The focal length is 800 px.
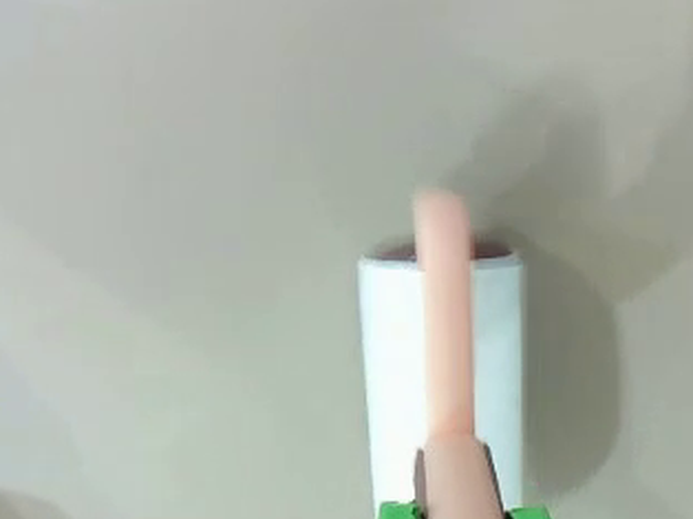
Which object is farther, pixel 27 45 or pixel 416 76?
pixel 27 45

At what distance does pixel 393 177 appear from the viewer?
0.867ft

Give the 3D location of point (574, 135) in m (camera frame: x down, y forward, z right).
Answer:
(-0.038, 0.229, 0.067)

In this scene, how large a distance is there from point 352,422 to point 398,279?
0.349 ft

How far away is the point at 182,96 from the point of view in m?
0.302

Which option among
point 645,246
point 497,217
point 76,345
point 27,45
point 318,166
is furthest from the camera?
point 76,345

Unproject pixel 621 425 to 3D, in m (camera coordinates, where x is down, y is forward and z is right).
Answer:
(0.053, 0.243, 0.088)

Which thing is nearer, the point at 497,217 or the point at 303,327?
the point at 497,217

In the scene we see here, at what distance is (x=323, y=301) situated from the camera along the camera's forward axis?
291 mm

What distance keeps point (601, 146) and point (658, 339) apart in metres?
0.062

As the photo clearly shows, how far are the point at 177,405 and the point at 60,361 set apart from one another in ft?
0.261

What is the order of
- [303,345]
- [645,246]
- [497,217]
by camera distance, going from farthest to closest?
[303,345] → [497,217] → [645,246]

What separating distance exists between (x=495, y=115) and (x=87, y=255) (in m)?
0.201

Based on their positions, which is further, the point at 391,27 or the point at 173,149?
the point at 173,149

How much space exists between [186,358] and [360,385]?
86 millimetres

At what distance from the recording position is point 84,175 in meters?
0.341

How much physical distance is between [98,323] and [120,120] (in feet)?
0.313

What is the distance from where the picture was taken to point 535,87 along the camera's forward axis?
9.15 inches

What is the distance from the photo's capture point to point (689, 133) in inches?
8.31

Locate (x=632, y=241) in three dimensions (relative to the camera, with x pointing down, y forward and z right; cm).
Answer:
(-0.6, 22.8, 8.4)

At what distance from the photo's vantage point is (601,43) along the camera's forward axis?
0.717ft

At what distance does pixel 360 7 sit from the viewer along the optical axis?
25.6cm

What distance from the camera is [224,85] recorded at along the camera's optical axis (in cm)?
29.1
